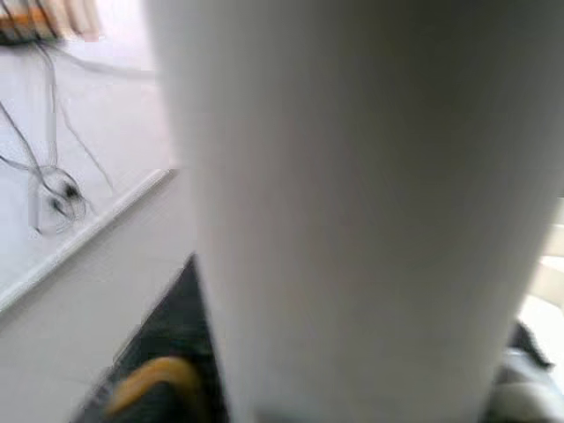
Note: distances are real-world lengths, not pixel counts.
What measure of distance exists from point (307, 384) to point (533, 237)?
0.151 feet

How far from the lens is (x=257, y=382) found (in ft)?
0.229

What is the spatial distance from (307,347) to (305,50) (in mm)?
48

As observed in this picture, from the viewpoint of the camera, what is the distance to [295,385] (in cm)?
6.8

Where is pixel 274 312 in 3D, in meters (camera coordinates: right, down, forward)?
(-0.002, 0.018, 0.061)

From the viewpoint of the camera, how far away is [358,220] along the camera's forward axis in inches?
1.95

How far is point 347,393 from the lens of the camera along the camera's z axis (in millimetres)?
67

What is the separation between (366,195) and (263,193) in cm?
1.5

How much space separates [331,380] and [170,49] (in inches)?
2.45

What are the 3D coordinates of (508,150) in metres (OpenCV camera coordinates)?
(0.028, -0.007, 0.045)

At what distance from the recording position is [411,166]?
4.5 centimetres

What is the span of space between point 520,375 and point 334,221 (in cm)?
4.6

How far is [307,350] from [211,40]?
0.052m

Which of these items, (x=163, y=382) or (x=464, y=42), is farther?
(x=163, y=382)

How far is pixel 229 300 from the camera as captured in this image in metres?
0.065

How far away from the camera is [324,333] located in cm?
6.1

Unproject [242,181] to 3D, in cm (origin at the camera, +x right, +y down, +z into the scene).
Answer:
(-0.6, -0.4, 5.3)

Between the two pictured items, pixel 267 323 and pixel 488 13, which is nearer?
pixel 488 13

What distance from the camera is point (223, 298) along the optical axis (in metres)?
0.066

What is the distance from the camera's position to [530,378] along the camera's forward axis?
0.061 metres

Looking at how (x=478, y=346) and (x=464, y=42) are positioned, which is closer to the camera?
(x=464, y=42)
